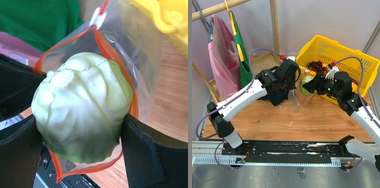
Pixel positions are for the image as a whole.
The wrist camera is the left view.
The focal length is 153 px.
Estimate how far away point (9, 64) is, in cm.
16.4
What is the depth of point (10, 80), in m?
0.166
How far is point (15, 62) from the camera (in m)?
0.179
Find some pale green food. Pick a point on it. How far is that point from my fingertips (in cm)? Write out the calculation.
Where the fingertips would meet: at (82, 113), depth ≈ 14.9 cm
Pale green food: at (82, 105), depth ≈ 10.2 cm
Forward = object depth - fingertip depth = 10.2 - 14.9 = -4.7 cm
Right of the fingertips ≈ 0.2 cm
Down from the fingertips ≈ -1.1 cm
Distance = sqrt(forward^2 + right^2 + down^2) = sqrt((-4.7)^2 + 0.2^2 + (-1.1)^2) = 4.8 cm
